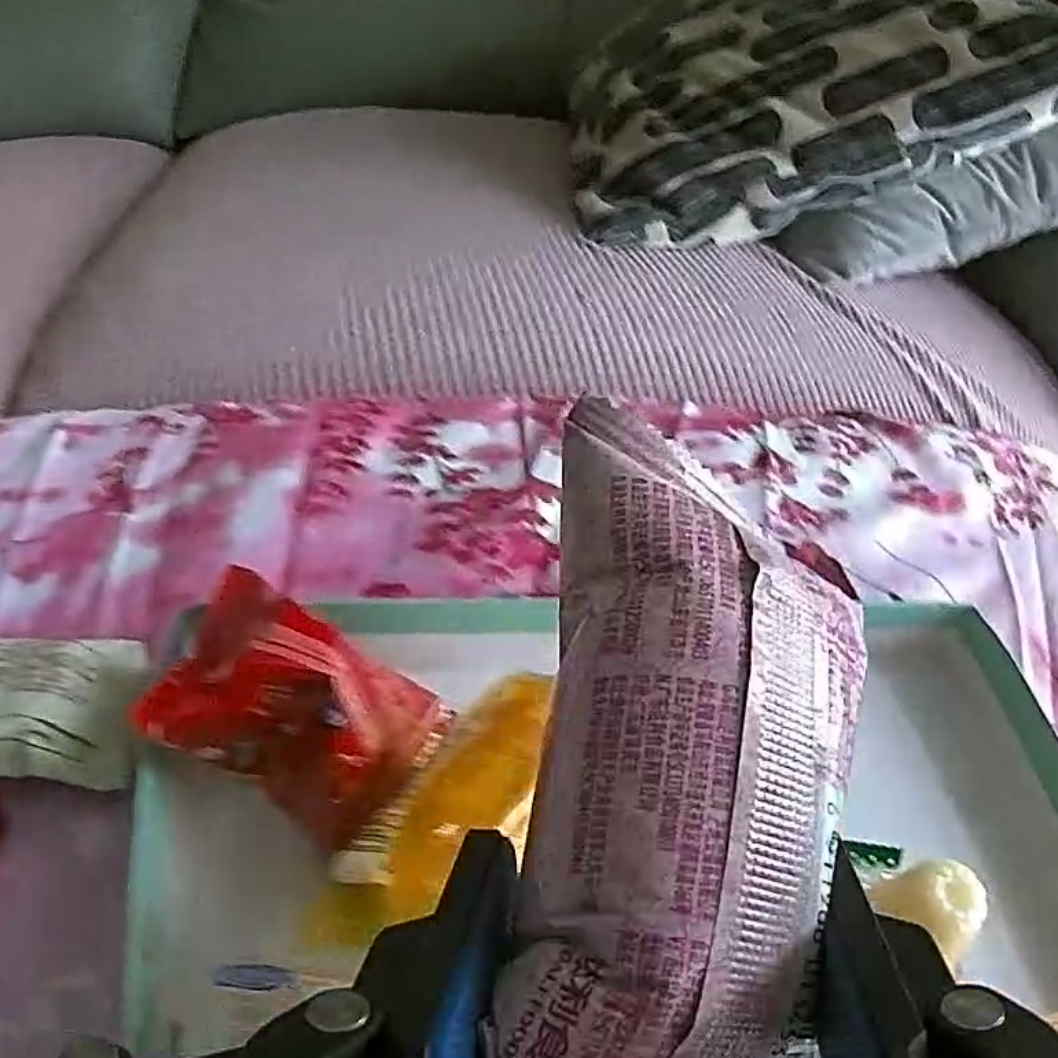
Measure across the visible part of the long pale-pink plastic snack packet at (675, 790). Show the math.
Real span ≈ 3.8 cm
Edge pixels: (540, 773), (840, 811)
Apparent span = √((840 - 540)² + (811 - 773)²) = 302 px
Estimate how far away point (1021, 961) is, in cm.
24.5
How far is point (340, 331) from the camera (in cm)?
40.4
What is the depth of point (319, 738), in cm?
20.8
